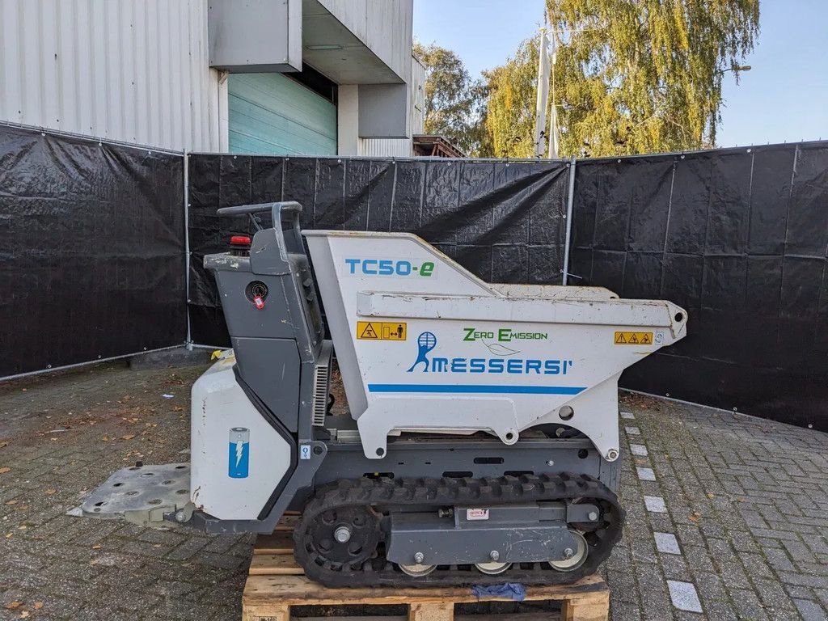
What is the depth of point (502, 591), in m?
2.607
